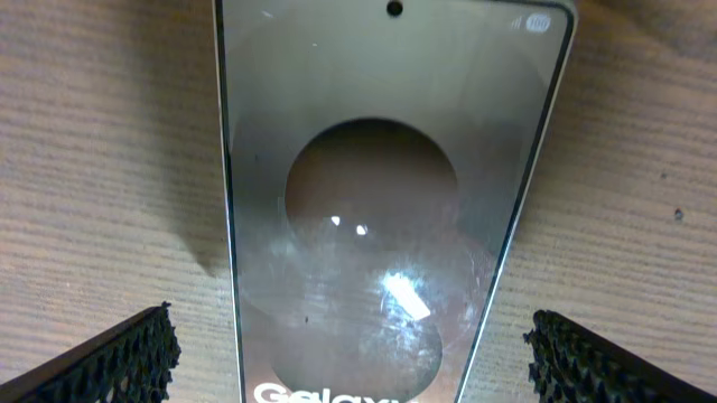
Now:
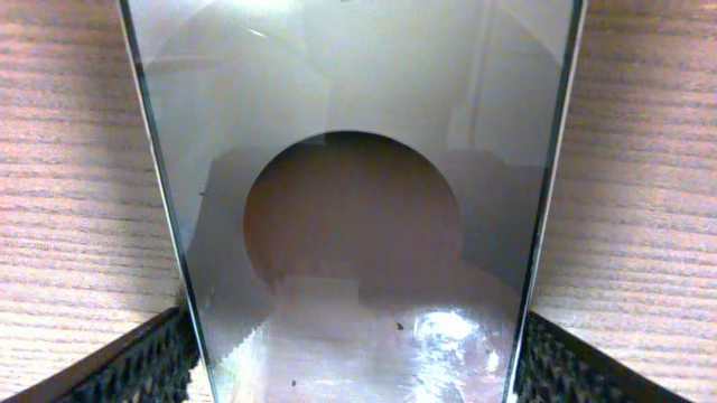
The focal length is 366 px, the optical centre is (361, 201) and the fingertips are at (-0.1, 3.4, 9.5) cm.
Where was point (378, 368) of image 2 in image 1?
[377, 312]
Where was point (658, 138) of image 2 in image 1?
[602, 148]
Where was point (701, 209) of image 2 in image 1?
[628, 208]
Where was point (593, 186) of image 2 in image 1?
[551, 181]
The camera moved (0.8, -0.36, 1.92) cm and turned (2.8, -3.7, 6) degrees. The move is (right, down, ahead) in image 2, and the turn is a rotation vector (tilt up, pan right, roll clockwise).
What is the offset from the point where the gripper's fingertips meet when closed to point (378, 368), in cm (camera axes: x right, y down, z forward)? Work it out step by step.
Match in image 1: (377, 312)
Lens distortion: small
With the camera's turn undone = (377, 312) rotated by (-2.8, 3.7, -6) degrees = (414, 329)
Shift in y = 329 - 368 = -39 px
Pixels from centre = 329 - 201 = 128 px
Depth = (focal length · move down - pixels from centre · move ahead) / shift = (366 · (-0.36) - 128 · 1.92) / (-39) = (-131.76 - 245.76) / (-39) = -377.52 / (-39) = 9.7 cm
Right of the camera = (x - centre x) · depth / focal length = (378 - 361) · 9.7 / 366 = 0.5 cm
Down from the camera = (y - centre y) · depth / focal length = (368 - 201) · 9.7 / 366 = 4.4 cm
From the fingertips = (right, down, depth) - fingertips = (0.5, 4.4, 9.7) - (-0.1, 3.4, 9.5) = (0.6, 1.0, 0.2) cm
Between the fingers? maybe
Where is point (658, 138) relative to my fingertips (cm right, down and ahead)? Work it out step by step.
Match in image 1: (602, 148)
Lens distortion: small
With the camera's turn undone = (602, 148) rotated by (-2.8, 3.7, -6) degrees = (629, 137)
Shift in x = 629 - 658 = -29 px
Pixels from centre = 629 - 361 = 268 px
Depth = (focal length · move right - pixels from centre · move ahead) / shift = (366 · 0.8 - 268 · 1.92) / (-29) = (292.8 - 514.56) / (-29) = -221.76 / (-29) = 7.6 cm
Right of the camera = (x - centre x) · depth / focal length = (658 - 361) · 7.6 / 366 = 6.2 cm
Down from the camera = (y - centre y) · depth / focal length = (138 - 201) · 7.6 / 366 = -1.3 cm
From the fingertips = (right, down, depth) - fingertips = (6.2, -1.3, 7.6) - (-0.1, 3.4, 9.5) = (6.3, -4.7, -1.9) cm
Between the fingers? no
